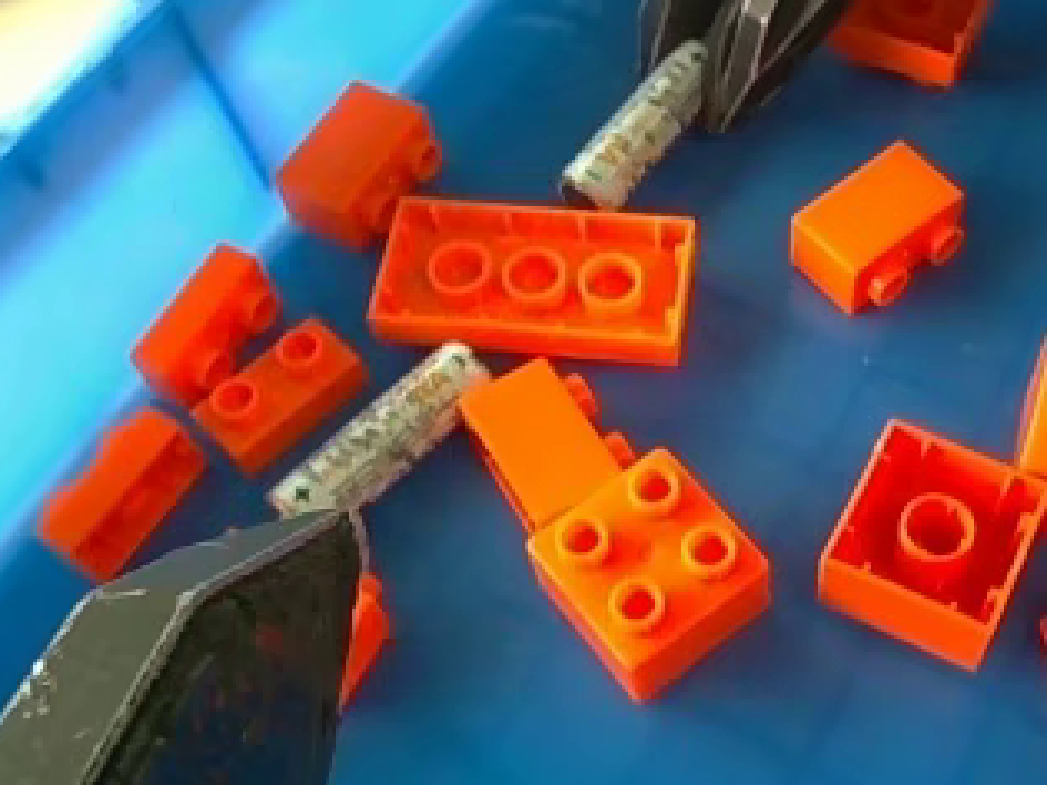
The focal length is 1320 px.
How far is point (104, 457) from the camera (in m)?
0.23
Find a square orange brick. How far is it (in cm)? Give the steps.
Location: (649, 567)
Edge pixels: (592, 496), (713, 646)
Apparent size = sqrt((713 - 592)^2 + (646 - 496)^2) = 193 px
Physical size ≈ 3.2 cm
Depth = focal length * physical size / apparent size = 1320 * 3.2 / 193 = 21.9 cm
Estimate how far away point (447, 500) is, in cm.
23.6
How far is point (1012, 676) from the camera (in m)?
0.22
